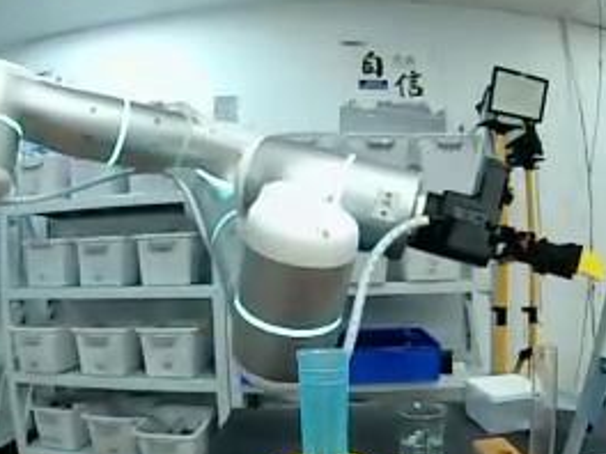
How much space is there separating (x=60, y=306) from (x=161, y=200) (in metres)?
1.074

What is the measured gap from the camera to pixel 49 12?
2532mm

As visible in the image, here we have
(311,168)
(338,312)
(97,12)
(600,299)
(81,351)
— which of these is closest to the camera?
(338,312)

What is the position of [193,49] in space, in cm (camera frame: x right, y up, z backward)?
(-65.4, 107.5, -272.4)

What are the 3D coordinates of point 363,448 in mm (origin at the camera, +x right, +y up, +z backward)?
(89, -327, -662)

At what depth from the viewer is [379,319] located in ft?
8.302

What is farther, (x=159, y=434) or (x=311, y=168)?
(x=159, y=434)

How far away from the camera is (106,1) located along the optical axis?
254.5cm

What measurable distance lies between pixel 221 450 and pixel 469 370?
167.1cm

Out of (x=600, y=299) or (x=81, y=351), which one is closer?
(x=81, y=351)

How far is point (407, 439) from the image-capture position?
0.567 metres

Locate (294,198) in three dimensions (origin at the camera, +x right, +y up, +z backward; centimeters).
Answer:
(-0.7, 2.6, -43.2)

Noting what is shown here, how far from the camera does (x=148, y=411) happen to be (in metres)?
2.274

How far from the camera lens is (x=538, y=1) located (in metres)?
2.509

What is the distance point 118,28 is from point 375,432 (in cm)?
291.6

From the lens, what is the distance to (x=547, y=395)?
0.315m

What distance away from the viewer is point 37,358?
2050 mm

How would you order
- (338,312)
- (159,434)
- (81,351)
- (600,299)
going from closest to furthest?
(338,312), (159,434), (81,351), (600,299)

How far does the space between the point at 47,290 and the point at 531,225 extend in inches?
92.70

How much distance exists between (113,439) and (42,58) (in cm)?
243.2

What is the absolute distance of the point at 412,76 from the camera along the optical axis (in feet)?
8.691

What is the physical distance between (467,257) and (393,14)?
2.617 meters

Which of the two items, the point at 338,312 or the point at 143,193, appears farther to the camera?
the point at 143,193
